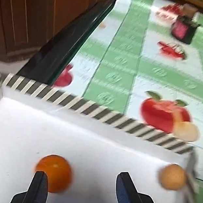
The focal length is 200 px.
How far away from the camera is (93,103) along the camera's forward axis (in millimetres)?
200

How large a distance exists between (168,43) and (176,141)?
0.299 metres

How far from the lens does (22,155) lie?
176 millimetres

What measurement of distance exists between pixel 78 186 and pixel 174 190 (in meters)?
0.095

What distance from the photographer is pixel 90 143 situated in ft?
0.673

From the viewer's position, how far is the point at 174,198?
0.180 metres

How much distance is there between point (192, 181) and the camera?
0.553ft

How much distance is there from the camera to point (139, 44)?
392 millimetres

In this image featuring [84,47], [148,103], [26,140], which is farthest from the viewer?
[84,47]

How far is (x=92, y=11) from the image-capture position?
46.9cm

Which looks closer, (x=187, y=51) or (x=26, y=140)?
(x=26, y=140)

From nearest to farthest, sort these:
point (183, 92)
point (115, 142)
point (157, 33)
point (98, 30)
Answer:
point (115, 142) → point (183, 92) → point (98, 30) → point (157, 33)

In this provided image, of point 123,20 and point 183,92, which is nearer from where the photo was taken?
point 183,92

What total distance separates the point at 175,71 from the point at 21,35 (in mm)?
1328

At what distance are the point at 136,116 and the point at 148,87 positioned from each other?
0.218ft

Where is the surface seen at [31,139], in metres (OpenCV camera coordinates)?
(-0.070, 0.037, 0.191)

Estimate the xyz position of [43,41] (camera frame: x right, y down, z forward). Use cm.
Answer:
(-42.9, -46.8, 146.0)

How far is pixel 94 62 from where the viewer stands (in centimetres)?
32.0

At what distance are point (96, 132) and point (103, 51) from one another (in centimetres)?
18.0

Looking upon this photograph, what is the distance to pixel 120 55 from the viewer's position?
34.9cm

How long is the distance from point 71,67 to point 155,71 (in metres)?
0.142

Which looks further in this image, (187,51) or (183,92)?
(187,51)

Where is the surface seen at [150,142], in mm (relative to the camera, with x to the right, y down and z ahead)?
(52, 42, 205)
